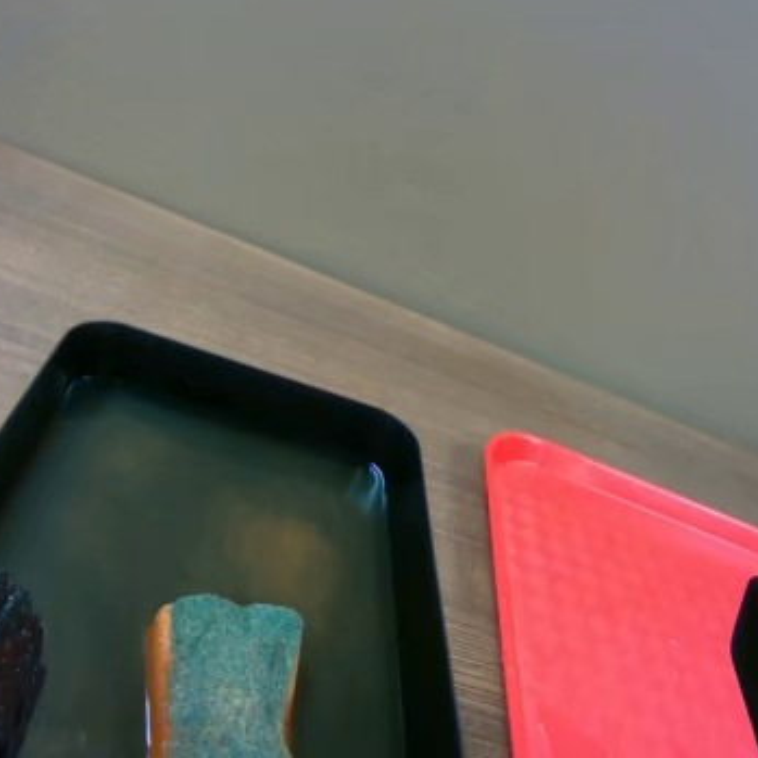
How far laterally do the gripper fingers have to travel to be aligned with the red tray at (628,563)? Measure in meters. 0.149 m right
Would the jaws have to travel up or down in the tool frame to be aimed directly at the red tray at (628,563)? down
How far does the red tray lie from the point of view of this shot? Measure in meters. approx. 0.436 m
